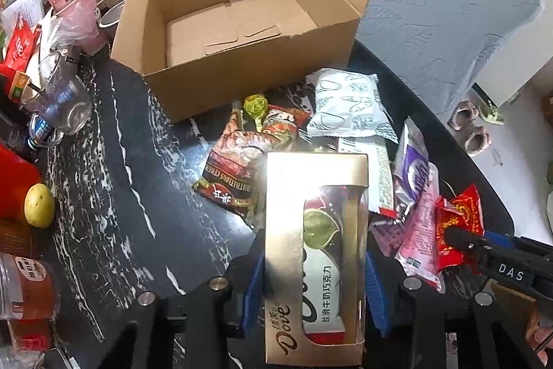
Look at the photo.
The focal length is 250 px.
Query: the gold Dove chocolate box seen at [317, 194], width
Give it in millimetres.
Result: About 41 millimetres
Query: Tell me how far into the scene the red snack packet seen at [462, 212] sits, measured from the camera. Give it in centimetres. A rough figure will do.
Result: About 21 centimetres
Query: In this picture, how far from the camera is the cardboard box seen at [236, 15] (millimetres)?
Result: About 325 millimetres
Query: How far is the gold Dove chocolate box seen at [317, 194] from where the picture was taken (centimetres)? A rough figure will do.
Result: About 10 centimetres
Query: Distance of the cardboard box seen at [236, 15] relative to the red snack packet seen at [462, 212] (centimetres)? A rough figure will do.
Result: About 41 centimetres
